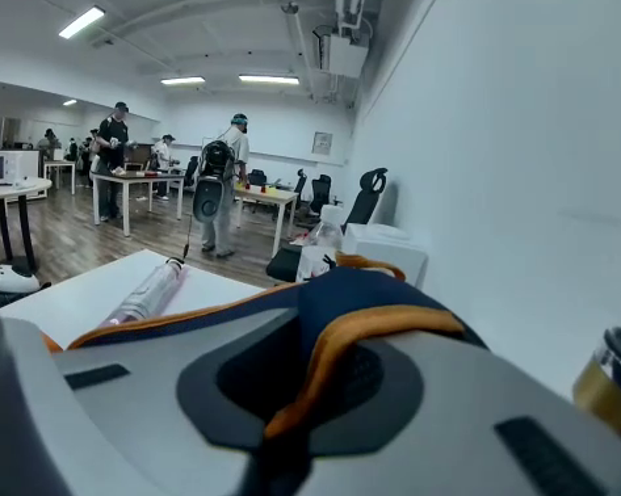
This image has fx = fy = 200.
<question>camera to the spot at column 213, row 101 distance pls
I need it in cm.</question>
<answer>Approximately 395.1cm.</answer>
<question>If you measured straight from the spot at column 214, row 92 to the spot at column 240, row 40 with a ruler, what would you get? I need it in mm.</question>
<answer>Approximately 2045mm.</answer>
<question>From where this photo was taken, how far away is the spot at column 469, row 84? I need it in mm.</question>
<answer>Approximately 418mm.</answer>
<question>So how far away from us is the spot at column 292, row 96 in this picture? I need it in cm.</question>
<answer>Approximately 394.5cm.</answer>
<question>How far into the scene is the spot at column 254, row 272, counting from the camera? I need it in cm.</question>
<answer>Approximately 210.8cm.</answer>
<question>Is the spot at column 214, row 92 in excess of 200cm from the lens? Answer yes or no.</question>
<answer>Yes.</answer>
